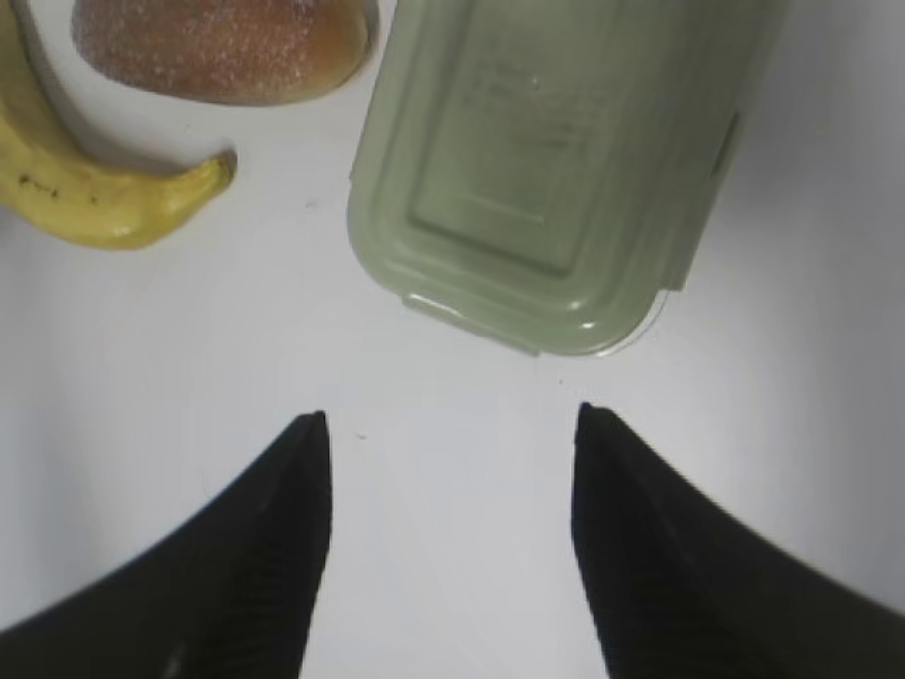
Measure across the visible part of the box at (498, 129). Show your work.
Actual span ≈ 11.0 cm
Edge pixels: (372, 93), (717, 193)
Span in pixels = √((717 − 372)² + (193 − 93)²) = 359 px
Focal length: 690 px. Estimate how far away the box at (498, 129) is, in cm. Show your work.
Distance = focal length × actual span / span in pixels = 690 × 11.0 / 359 = 21.1 cm
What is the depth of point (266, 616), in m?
0.085
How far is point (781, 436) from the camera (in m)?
0.245
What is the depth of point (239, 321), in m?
0.314
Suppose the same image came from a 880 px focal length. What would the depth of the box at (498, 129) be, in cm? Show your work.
Distance = focal length × actual span / span in pixels = 880 × 11.0 / 359 = 27.0 cm
